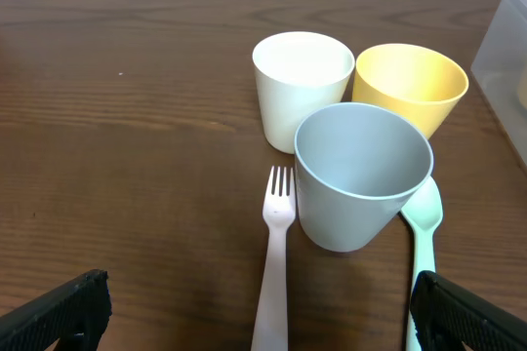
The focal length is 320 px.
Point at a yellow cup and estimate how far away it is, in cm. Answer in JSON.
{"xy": [411, 81], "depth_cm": 25.8}
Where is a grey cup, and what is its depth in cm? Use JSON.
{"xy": [363, 151], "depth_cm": 21.9}
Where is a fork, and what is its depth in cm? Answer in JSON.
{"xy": [278, 217], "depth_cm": 24.2}
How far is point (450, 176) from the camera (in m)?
0.27
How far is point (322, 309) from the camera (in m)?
0.20
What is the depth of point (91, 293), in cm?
8.8
